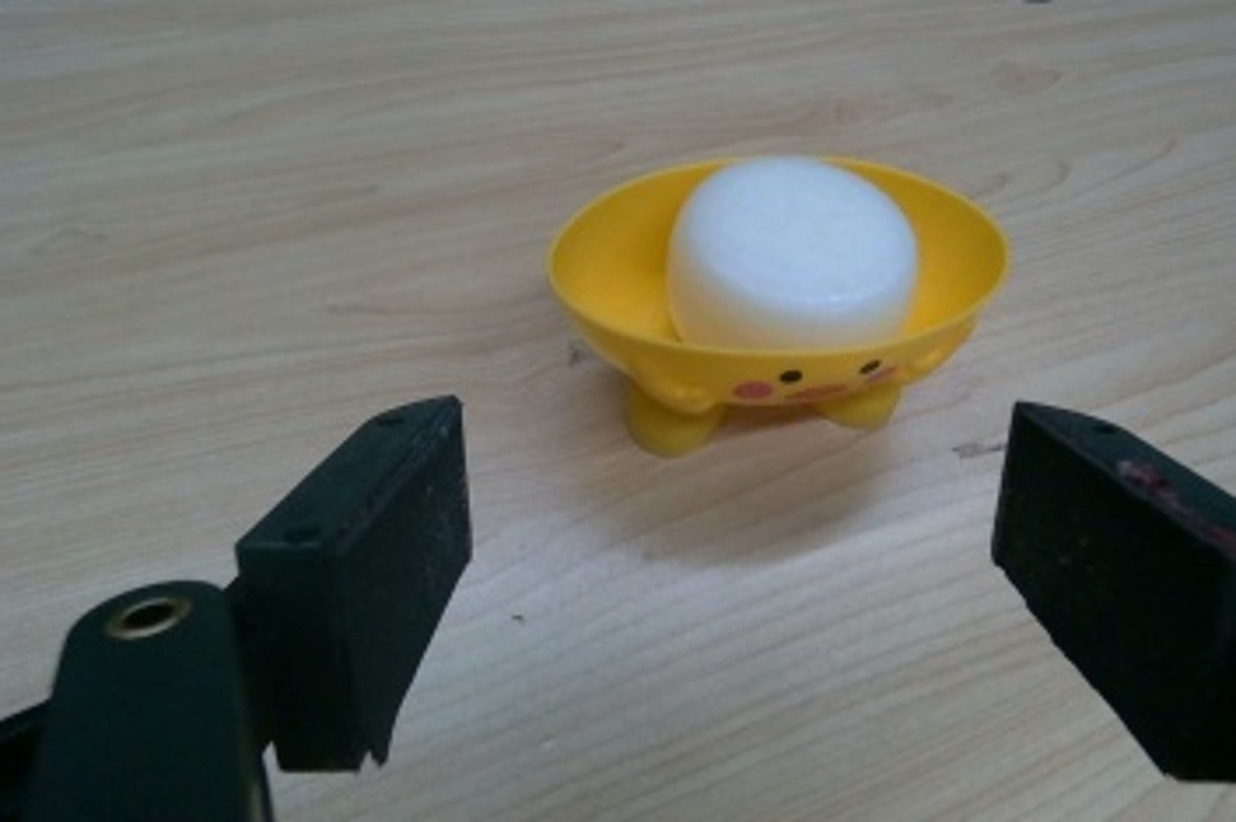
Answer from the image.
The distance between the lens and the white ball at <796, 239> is 19 centimeters.
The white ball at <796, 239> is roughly 6 centimeters across.
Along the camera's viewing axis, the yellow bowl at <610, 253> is 21 centimeters out.
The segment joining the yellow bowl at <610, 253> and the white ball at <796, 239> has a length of 5 centimeters.
